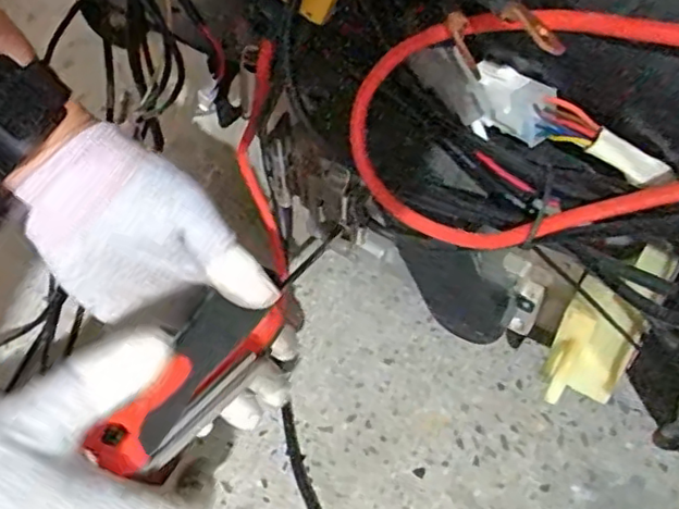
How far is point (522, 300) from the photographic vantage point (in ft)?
1.078

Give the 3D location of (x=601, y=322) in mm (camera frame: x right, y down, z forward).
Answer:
(112, 29, 292)

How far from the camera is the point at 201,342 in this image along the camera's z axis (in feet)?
1.114

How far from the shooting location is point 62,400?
9.66 inches

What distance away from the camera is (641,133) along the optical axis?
0.214 metres

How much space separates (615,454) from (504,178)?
0.198 m

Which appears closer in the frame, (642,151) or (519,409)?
(642,151)

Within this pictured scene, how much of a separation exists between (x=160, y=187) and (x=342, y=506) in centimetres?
18.1

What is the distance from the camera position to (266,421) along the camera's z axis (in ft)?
1.215

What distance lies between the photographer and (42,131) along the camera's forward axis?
0.300m

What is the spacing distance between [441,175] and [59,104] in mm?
177

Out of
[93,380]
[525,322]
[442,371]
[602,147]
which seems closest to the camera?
[602,147]

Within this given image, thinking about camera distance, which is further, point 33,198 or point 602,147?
point 33,198

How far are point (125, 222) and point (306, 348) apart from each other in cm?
13.6

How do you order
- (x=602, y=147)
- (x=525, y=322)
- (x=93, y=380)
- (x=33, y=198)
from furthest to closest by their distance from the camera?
(x=525, y=322) > (x=33, y=198) > (x=93, y=380) > (x=602, y=147)

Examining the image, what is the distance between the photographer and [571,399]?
1.233 ft

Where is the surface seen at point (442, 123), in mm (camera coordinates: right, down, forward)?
(38, -48, 248)

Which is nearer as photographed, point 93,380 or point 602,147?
point 602,147

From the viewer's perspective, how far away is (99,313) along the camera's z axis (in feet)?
1.059

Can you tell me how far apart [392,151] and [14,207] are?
0.546ft

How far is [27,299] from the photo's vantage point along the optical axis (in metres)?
0.413

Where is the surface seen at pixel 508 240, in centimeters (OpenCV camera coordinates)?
(6.0, -0.5, 24.1)

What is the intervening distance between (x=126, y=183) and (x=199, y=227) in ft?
0.123
